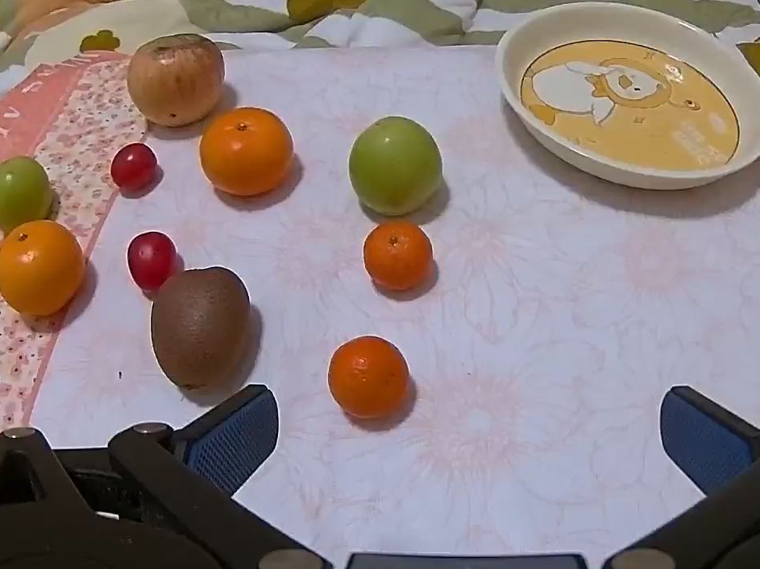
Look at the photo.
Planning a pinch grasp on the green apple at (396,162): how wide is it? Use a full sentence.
Width-wise, the green apple at (396,162) comes in at 5.3 cm.
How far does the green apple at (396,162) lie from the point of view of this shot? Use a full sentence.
The z-distance from the camera to the green apple at (396,162) is 32.0 cm.
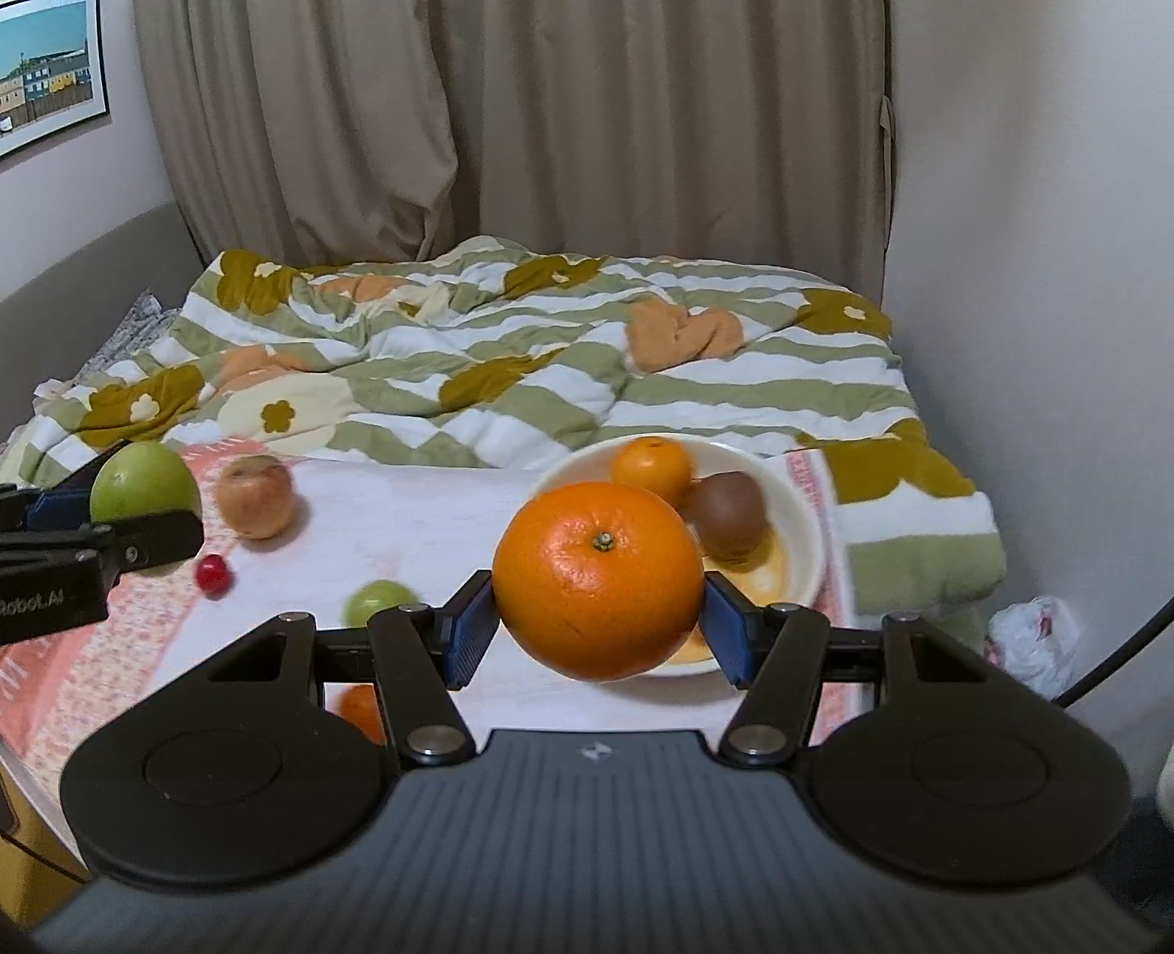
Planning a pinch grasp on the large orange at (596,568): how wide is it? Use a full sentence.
Width-wise, the large orange at (596,568) comes in at 4.9 cm.
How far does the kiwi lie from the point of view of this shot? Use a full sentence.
The z-distance from the camera to the kiwi is 34.0 cm.
